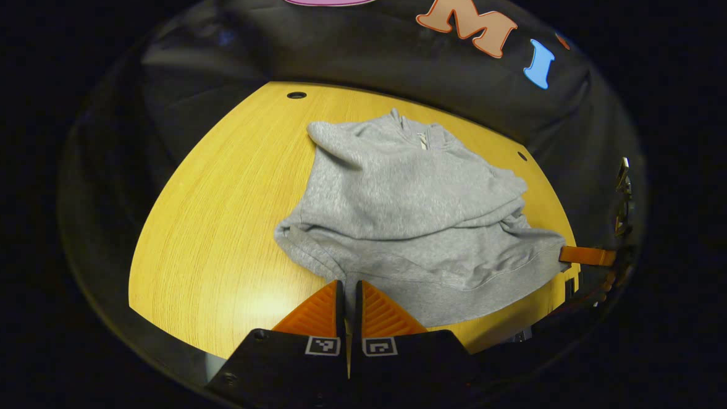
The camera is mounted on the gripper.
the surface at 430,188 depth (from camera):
27.4 cm
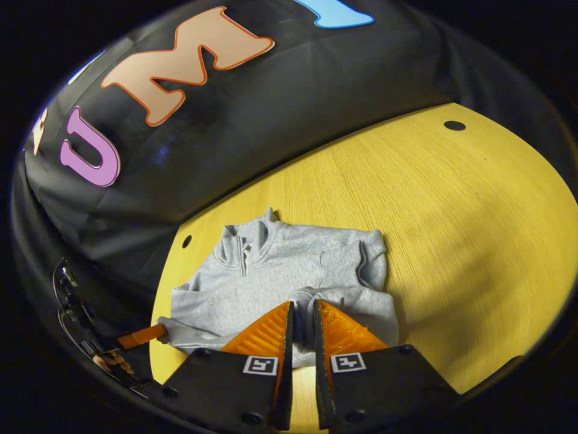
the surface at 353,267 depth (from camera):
20.3 cm
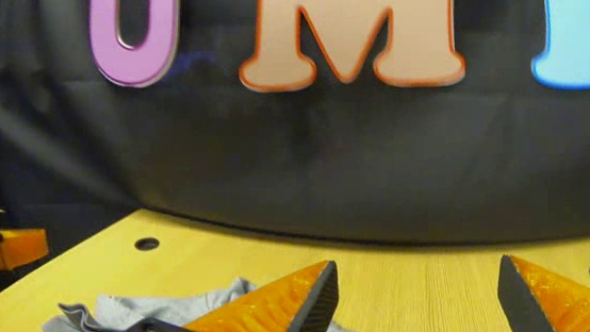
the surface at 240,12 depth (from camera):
46.9 cm
